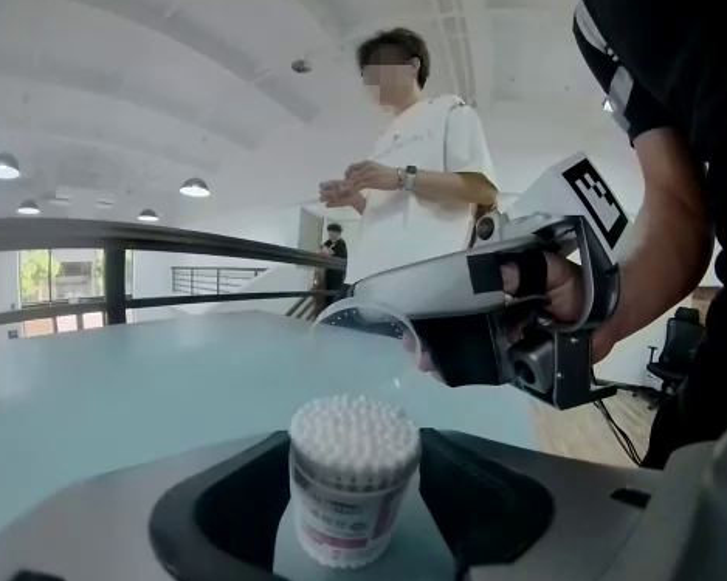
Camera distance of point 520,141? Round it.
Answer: 2.6 m
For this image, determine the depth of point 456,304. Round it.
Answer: 0.1 m
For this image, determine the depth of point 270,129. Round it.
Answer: 3.8 m
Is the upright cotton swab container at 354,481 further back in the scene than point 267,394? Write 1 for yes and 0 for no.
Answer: 0
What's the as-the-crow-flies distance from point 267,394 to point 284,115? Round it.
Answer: 4.8 m
